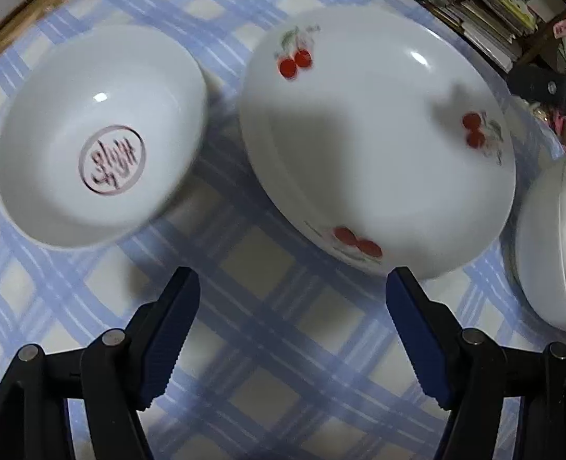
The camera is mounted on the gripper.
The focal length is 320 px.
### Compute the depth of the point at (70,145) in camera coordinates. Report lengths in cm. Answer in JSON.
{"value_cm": 15.4}

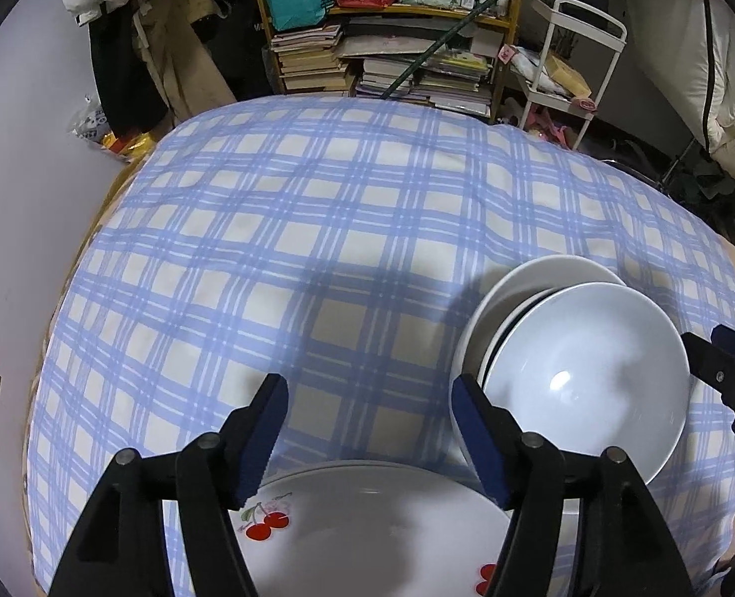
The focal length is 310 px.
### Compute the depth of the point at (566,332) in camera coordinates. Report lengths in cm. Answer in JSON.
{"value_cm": 13.6}

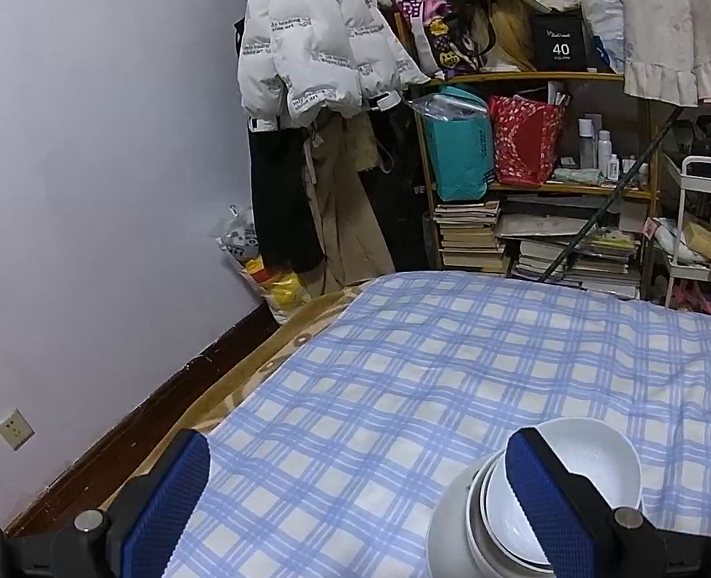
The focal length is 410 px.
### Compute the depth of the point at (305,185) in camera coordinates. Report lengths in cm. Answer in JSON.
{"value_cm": 118.2}

